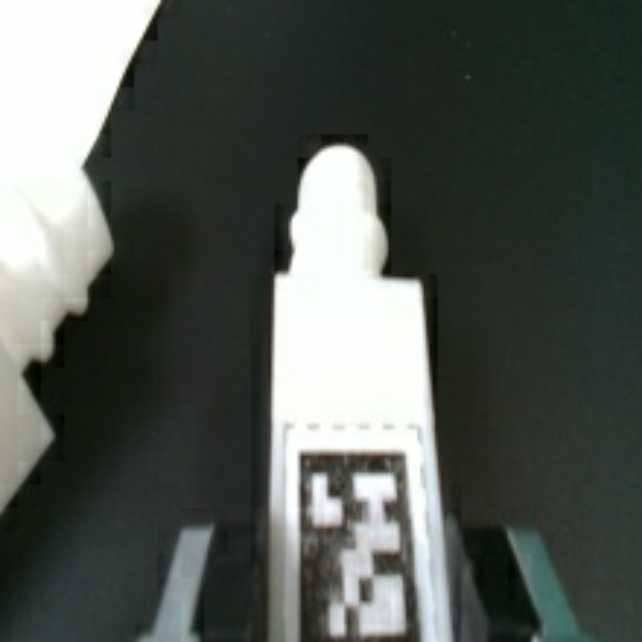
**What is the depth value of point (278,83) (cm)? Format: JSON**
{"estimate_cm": 15.2}

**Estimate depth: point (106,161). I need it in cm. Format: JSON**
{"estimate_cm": 13.5}

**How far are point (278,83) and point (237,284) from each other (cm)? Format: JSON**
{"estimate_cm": 4.6}

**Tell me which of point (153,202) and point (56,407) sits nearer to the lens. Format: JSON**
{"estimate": "point (56,407)"}

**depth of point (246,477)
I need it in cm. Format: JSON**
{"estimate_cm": 11.1}

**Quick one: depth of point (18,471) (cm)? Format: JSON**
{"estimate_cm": 10.3}

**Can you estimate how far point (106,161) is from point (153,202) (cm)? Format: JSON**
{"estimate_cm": 1.6}

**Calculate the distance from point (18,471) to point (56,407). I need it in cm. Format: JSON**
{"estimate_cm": 1.2}

